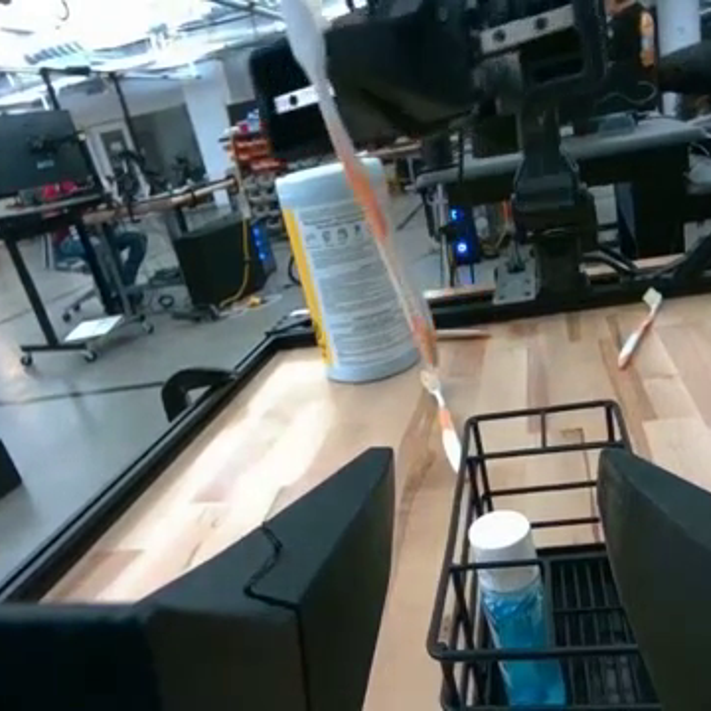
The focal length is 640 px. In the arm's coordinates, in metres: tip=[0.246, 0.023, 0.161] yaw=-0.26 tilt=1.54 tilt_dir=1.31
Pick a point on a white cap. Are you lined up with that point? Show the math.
White cap: pixel (504, 581)
Where the gripper would land if it went straight down: below the picture
Offset right in the picture ≈ -0.005 m
Offset up in the picture ≈ 0.092 m
Picture right, in the arm's axes = (cos(yaw), sin(yaw)) = (cos(-0.26), sin(-0.26)) = (0.966, -0.257)
Picture up, in the arm's axes = (-sin(yaw), cos(yaw)) = (0.257, 0.966)
Move = offset right · picture right + offset up · picture up = -0.005 · (0.966, -0.257) + 0.092 · (0.257, 0.966) = (0.019, 0.090) m
Target = tip + move = (0.246, 0.023) + (0.019, 0.090) = (0.265, 0.113) m
Length of the move = √(0.019² + 0.090²) = 0.092 m
Lined up (within 0.02 m)? 0.092 ≥ 0.02, so no
